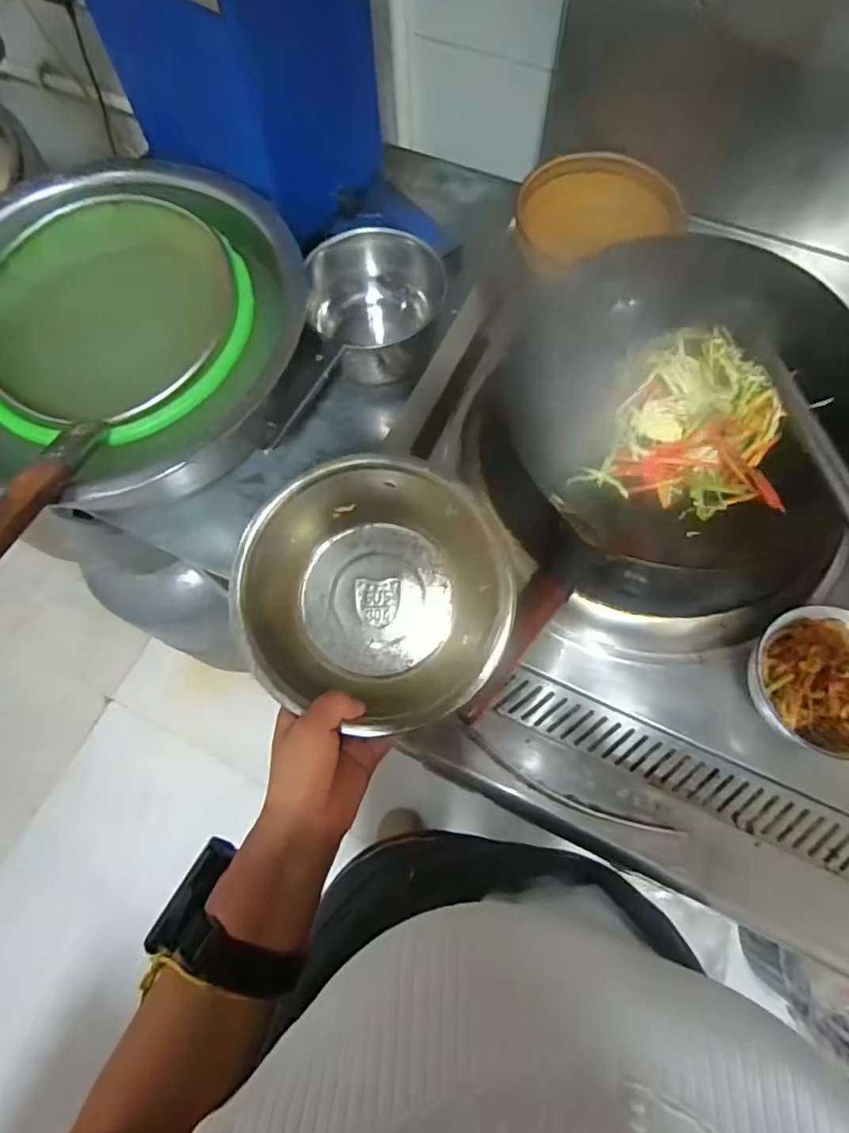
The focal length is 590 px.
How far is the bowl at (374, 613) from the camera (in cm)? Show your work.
Opposite edges: (230, 595), (516, 595)
True span ≈ 22.0 cm
Span in pixels = 516 − 230 = 286 px
Depth = focal length × true span / span in pixels = 590 × 22.0 / 286 = 45.4 cm
